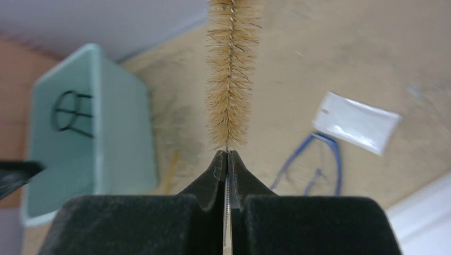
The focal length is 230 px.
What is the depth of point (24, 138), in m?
0.46
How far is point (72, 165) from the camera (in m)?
0.49
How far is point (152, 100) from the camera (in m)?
0.52
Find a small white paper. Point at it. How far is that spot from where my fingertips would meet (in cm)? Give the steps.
Where the fingertips would meet: pixel (227, 154), depth: about 15.0 cm
Small white paper: pixel (359, 123), depth: about 32.3 cm
Forward = object depth - fingertip depth = 32.3 - 15.0 = 17.3 cm
Right of the fingertips: about 18.4 cm
Down from the fingertips: about -2.6 cm
Total distance = sqrt(forward^2 + right^2 + down^2) = sqrt(17.3^2 + 18.4^2 + (-2.6)^2) = 25.4 cm
